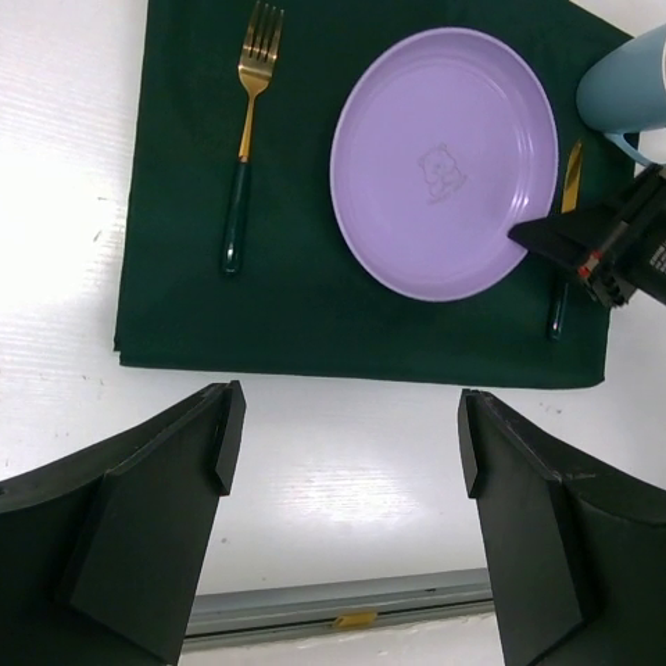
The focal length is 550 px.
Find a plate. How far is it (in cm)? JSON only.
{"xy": [444, 144], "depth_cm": 43.8}
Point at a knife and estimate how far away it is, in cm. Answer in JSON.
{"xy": [573, 167], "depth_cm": 52.5}
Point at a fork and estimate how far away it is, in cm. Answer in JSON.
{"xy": [260, 52], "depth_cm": 39.4}
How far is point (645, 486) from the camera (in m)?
0.08
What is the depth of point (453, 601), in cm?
54.4
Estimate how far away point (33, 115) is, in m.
0.35
